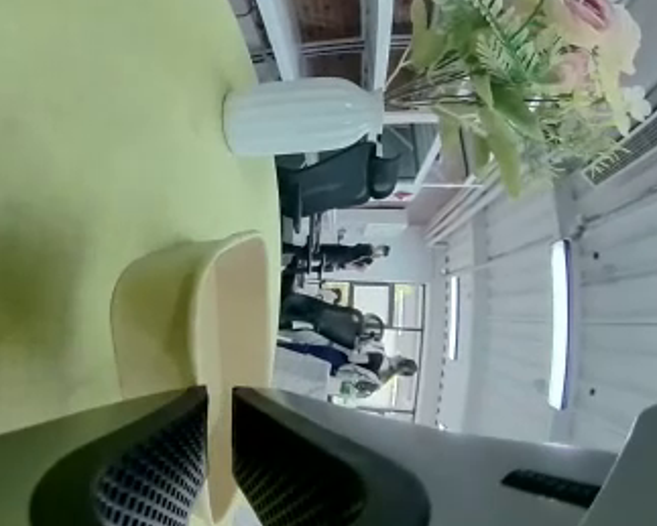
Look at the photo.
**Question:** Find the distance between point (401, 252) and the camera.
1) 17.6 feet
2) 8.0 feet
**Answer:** 1) 17.6 feet

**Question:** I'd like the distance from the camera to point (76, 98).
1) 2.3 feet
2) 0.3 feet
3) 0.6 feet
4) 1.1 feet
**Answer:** 2) 0.3 feet

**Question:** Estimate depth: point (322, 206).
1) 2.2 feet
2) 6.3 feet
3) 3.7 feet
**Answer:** 2) 6.3 feet

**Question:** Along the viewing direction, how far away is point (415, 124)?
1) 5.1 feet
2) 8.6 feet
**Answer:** 2) 8.6 feet

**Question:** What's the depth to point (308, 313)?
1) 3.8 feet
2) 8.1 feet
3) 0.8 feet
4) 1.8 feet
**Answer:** 2) 8.1 feet

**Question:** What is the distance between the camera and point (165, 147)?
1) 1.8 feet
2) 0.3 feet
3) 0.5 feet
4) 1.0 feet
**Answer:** 3) 0.5 feet

